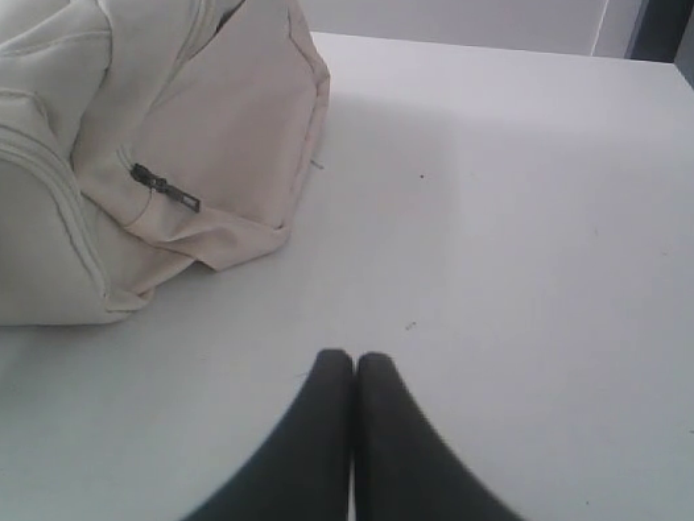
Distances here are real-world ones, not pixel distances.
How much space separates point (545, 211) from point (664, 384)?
15.8 centimetres

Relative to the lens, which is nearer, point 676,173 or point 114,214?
point 114,214

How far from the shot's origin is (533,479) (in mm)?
288

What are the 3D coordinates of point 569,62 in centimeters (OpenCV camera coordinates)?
(23.4, -20.8, 67.6)

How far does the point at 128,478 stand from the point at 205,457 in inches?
1.25

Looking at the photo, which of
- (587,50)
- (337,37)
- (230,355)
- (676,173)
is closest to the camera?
(230,355)

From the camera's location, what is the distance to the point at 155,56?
10.51 inches

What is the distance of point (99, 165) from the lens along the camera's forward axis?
30.7 centimetres

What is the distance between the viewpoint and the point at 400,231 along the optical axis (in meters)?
0.430

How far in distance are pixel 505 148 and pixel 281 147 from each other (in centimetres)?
19.2

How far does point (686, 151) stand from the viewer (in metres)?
0.532

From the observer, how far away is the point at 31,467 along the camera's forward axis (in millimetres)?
285

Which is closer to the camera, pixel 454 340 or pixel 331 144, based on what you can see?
pixel 454 340

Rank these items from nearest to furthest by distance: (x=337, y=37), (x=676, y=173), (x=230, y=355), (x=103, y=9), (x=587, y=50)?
(x=103, y=9)
(x=230, y=355)
(x=676, y=173)
(x=337, y=37)
(x=587, y=50)

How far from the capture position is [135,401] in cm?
31.3

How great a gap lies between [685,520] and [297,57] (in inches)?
15.19

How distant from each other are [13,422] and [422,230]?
0.257 meters

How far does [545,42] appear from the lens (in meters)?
1.073

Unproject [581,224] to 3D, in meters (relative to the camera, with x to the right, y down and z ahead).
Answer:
(0.161, -0.025, 0.445)

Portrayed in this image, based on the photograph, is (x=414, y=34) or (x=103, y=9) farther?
(x=414, y=34)

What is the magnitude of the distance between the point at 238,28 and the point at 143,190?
0.106 m

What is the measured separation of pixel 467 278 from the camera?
39.6cm

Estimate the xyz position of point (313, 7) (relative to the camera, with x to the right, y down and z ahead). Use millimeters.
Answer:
(-58, -435, 1101)
